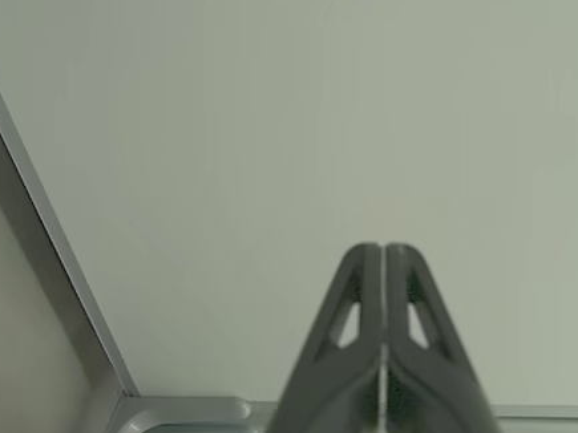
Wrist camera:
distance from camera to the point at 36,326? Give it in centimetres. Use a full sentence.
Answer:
The estimated depth of the point at 36,326 from the camera is 86.3 cm.
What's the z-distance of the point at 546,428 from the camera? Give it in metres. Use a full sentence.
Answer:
The camera is separated from the point at 546,428 by 0.854 m.
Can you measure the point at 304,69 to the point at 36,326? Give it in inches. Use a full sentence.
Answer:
The Euclidean distance from the point at 304,69 to the point at 36,326 measures 19.9 in.
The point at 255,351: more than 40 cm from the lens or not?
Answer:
yes
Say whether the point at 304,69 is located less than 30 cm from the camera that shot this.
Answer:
no
